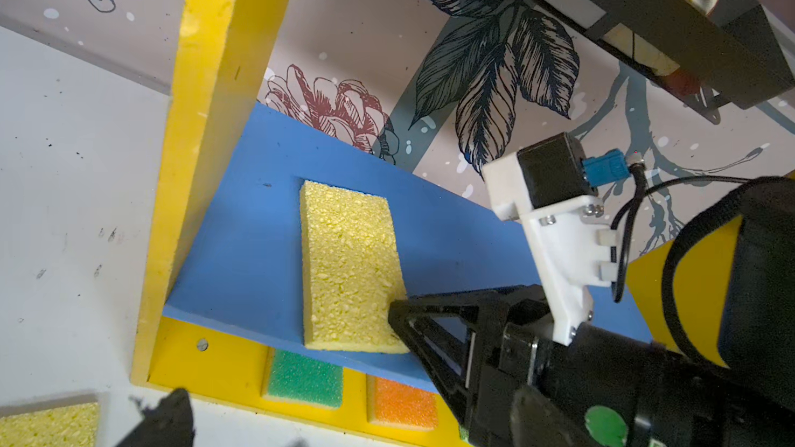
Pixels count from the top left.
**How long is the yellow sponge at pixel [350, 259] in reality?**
4.7 in

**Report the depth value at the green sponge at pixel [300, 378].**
12.7 in

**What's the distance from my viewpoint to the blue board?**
8.9 in

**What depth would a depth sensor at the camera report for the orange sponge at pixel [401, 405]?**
13.8 in

